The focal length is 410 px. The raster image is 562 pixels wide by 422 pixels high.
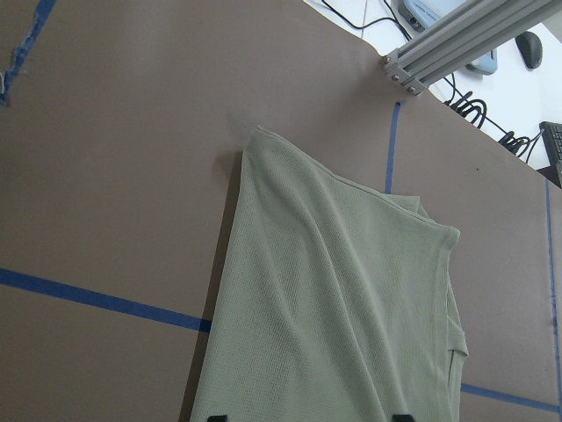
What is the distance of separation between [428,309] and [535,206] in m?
0.371

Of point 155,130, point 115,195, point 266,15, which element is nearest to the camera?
point 115,195

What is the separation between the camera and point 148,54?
0.372 m

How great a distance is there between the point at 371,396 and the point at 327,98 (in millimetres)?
332

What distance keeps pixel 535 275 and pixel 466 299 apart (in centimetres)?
20.2

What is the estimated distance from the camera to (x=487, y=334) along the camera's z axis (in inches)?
21.81

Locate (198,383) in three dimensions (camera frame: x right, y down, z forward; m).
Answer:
(-0.067, 0.137, 0.328)

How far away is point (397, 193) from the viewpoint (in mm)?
519

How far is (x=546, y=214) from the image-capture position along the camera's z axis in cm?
73.6

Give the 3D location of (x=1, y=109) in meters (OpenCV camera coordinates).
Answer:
(-0.204, -0.076, 0.297)

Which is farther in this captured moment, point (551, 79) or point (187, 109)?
point (551, 79)

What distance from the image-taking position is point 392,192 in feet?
1.686

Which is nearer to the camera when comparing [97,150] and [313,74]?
[97,150]

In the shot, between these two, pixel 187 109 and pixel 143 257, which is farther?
pixel 187 109

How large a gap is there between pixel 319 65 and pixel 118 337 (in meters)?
0.370

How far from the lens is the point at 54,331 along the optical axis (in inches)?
11.13

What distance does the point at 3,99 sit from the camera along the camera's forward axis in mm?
299

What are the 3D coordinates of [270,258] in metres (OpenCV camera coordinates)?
(-0.011, 0.043, 0.390)

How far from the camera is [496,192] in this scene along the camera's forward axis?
655 mm

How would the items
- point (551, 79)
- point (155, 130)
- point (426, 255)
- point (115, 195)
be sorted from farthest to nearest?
point (551, 79) → point (426, 255) → point (155, 130) → point (115, 195)

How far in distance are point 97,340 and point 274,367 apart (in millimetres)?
153

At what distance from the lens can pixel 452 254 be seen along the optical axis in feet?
1.812

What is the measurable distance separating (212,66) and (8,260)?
25.1 centimetres
